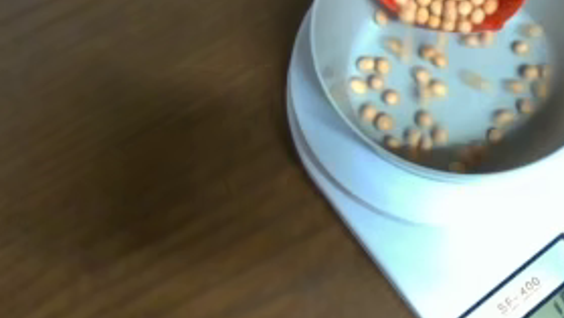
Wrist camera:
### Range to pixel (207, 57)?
Approximately 34.9 centimeters.

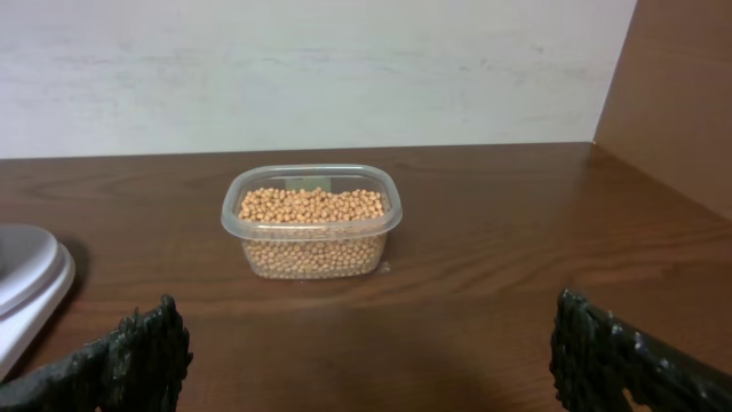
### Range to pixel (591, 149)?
Approximately 65.6 centimeters.

